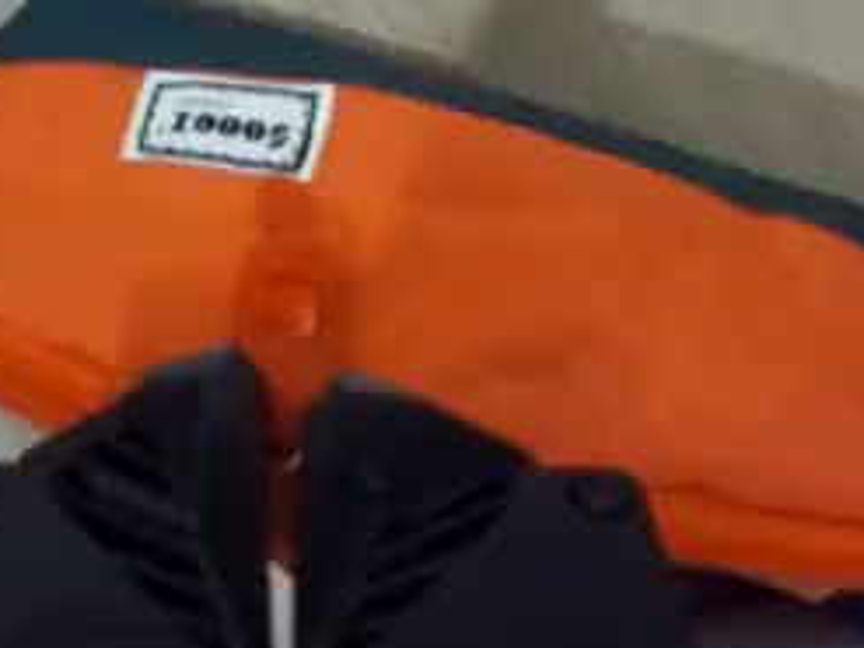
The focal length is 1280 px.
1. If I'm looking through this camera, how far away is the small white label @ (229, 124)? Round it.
The small white label @ (229, 124) sits about 0.24 metres away.
